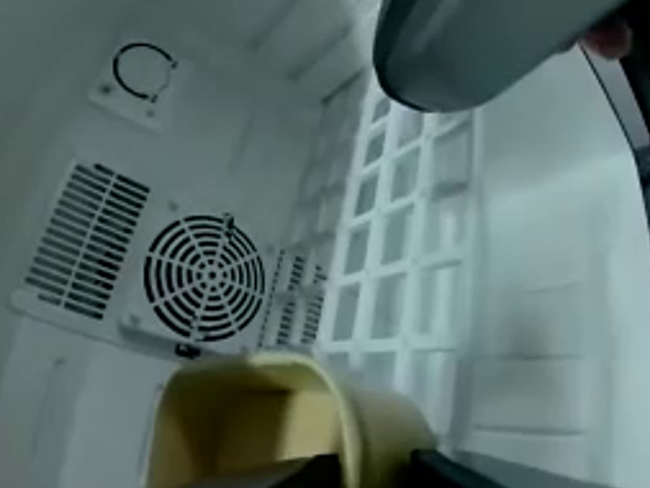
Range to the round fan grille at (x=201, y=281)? about 0.231 meters
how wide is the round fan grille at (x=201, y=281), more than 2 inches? yep
